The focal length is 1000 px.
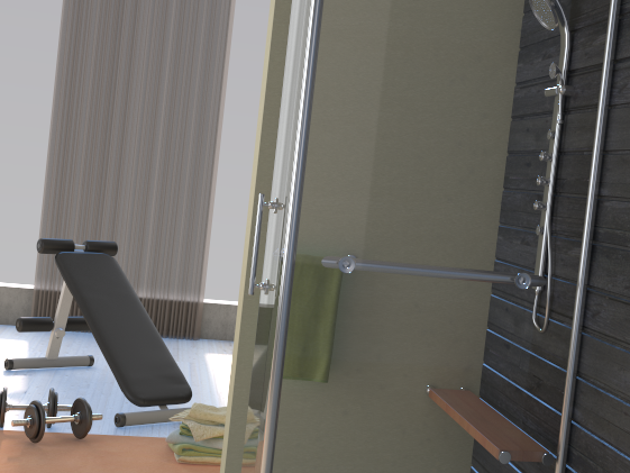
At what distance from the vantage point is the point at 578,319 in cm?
272

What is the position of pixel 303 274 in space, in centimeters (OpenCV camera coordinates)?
(-3, 10, 260)

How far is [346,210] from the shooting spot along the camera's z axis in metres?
2.61

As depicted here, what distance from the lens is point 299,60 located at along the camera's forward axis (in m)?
2.73

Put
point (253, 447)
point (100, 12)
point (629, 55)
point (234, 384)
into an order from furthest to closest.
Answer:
point (100, 12), point (234, 384), point (253, 447), point (629, 55)

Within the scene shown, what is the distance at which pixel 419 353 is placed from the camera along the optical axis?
8.73 ft

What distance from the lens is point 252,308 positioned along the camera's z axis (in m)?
3.45

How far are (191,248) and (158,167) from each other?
23.7 inches

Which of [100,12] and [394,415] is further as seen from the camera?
[100,12]

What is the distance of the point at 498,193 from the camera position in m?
2.66

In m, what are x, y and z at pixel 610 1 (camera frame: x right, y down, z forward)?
(0.81, -0.65, 2.66)

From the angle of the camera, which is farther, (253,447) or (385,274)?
(253,447)

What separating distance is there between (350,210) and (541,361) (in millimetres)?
681

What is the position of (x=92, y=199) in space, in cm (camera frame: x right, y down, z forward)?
(-150, -25, 697)

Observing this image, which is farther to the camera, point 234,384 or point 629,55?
point 234,384

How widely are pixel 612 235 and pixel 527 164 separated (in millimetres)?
298

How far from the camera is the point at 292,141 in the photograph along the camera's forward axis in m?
2.69

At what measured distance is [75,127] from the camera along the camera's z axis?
6.92 meters

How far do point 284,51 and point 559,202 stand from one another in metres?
1.18

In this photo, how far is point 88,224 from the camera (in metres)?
6.97

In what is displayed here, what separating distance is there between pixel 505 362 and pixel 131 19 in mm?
4916

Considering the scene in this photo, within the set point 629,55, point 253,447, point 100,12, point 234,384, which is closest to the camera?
point 629,55

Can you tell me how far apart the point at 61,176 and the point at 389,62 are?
472 cm
